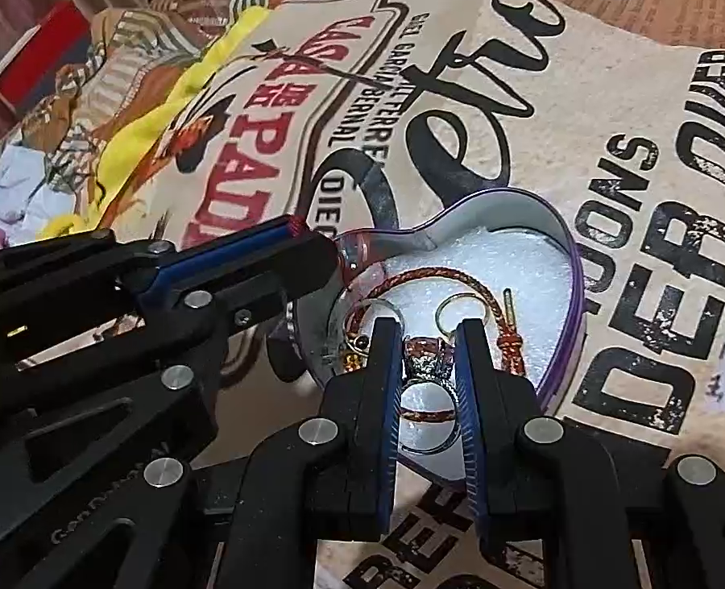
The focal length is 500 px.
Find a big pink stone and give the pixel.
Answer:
[428,366]

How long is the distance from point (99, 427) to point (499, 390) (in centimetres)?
8.3

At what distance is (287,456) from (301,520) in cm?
1.3

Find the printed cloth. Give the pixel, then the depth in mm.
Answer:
(718,180), 169 mm

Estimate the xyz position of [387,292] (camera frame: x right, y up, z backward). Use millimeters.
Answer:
(9, 1, -182)

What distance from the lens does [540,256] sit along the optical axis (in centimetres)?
16.0

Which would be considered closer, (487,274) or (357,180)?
(487,274)

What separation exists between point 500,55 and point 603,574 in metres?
0.27

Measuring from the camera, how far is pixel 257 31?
0.35m

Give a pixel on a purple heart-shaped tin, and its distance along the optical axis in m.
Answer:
[569, 281], 0.152 m

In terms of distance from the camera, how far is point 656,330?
164 millimetres

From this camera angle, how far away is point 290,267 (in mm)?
148

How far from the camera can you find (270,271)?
0.14 m

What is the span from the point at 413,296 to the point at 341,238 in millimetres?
35

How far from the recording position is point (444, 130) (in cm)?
21.5

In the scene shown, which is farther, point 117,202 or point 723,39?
point 117,202

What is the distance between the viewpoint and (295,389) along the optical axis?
205 millimetres

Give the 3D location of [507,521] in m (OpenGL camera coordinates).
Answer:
(0.021, -0.037, -0.070)

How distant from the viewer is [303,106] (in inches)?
9.80

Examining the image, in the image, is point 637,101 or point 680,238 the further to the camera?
point 637,101

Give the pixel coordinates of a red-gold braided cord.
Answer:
(444, 277)
